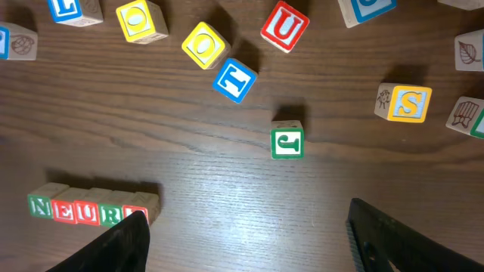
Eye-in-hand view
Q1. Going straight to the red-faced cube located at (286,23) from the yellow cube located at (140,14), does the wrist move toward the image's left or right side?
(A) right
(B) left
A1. A

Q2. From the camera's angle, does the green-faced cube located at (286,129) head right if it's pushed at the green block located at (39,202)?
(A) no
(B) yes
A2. A

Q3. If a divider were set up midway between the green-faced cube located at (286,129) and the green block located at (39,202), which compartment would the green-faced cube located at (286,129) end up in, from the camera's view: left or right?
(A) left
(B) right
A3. B

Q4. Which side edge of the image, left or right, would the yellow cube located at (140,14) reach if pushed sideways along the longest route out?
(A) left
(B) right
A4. B

